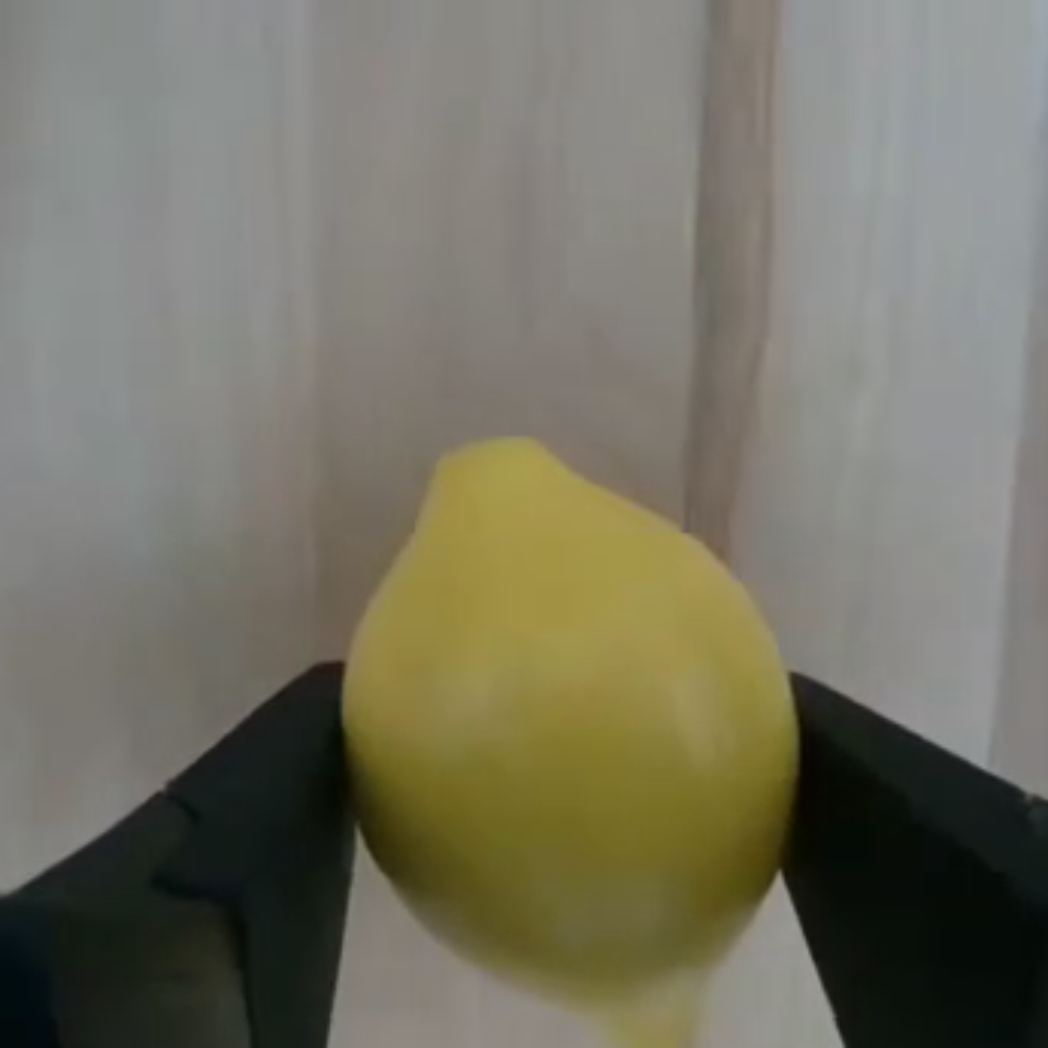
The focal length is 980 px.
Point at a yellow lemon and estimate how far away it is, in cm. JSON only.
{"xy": [570, 722], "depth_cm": 8.1}
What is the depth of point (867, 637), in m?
0.131
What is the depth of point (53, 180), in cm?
11.0
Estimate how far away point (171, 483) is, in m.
0.115
